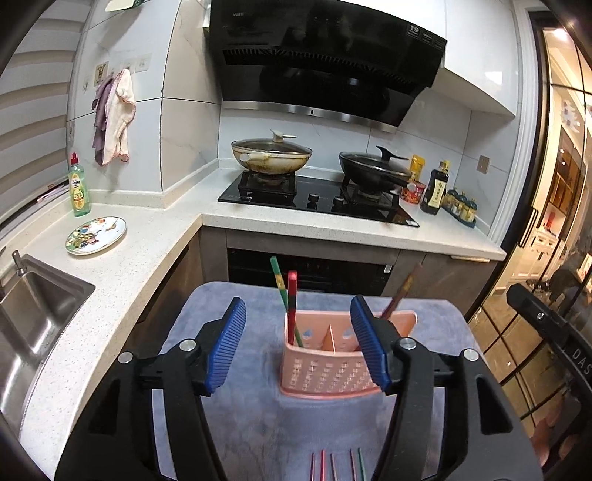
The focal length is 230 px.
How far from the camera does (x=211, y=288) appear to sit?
49.1 cm

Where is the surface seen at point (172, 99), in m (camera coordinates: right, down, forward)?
(-0.389, -0.443, 0.538)

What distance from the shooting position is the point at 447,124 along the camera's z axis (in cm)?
100.6

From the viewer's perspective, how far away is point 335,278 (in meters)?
0.802

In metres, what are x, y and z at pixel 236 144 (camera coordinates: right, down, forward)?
(-0.226, -0.356, 0.780)

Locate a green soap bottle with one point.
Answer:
(78, 187)

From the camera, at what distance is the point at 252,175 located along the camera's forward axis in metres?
0.924

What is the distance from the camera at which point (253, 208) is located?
734 mm

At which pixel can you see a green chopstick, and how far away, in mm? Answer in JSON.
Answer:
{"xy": [278, 281], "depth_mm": 266}

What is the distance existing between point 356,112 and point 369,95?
11.6 centimetres

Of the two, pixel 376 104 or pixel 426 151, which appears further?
pixel 426 151

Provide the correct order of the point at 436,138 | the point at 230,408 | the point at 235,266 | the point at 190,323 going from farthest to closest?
1. the point at 436,138
2. the point at 235,266
3. the point at 190,323
4. the point at 230,408

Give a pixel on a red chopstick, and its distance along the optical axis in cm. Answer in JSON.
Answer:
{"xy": [292, 307], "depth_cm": 19.5}

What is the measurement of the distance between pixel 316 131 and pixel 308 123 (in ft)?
0.184

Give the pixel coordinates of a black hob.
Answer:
(318, 198)

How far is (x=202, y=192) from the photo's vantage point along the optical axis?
80.2 centimetres

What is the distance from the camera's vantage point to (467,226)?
3.097ft

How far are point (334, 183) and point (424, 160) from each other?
0.599 metres

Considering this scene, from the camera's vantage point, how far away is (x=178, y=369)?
61 mm

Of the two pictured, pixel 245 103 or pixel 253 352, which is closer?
pixel 253 352

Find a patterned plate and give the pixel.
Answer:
(96, 235)

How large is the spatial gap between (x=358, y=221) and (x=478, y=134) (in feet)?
3.422

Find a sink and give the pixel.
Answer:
(33,322)
